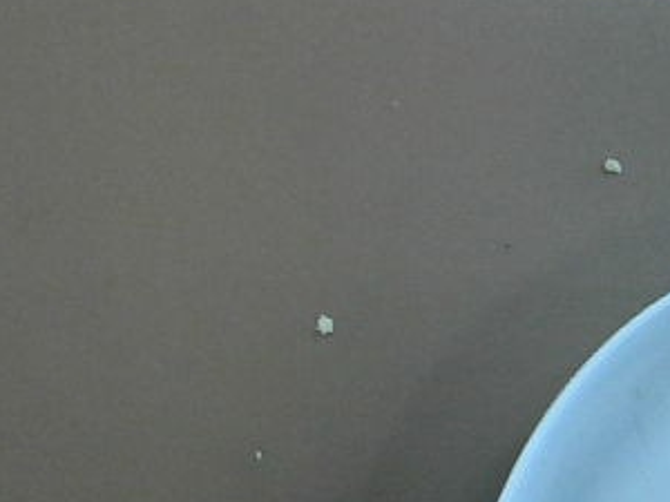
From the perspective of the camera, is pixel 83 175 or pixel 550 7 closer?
pixel 83 175

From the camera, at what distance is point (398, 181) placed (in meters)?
0.21

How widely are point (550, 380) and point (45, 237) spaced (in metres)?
0.10

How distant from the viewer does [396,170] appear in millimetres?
216

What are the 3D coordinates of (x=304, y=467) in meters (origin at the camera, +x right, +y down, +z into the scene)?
(-0.006, 0.040, 0.199)

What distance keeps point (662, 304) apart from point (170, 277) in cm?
9.3

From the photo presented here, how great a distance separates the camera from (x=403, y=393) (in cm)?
20.5

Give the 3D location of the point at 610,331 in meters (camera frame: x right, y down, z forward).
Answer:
(0.057, 0.017, 0.216)

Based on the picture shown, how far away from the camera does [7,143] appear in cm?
20.3

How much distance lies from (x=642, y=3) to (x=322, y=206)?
9.2 cm

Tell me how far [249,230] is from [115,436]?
0.150 feet

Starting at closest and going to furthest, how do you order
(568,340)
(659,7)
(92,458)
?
(92,458) → (568,340) → (659,7)

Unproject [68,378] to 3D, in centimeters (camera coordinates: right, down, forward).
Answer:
(-4.9, 2.3, 19.5)

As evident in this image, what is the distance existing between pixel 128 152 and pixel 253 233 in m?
0.03

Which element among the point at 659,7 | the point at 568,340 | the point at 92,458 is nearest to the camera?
the point at 92,458

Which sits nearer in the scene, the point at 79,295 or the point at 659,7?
the point at 79,295

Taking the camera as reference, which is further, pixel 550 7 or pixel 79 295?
pixel 550 7

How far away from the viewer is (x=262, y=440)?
198 millimetres

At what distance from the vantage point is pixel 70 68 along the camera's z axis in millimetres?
209

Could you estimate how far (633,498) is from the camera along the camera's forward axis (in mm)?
200

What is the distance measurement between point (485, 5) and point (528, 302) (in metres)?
0.07

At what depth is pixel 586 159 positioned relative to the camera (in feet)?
0.73

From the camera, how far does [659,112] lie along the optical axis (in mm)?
230
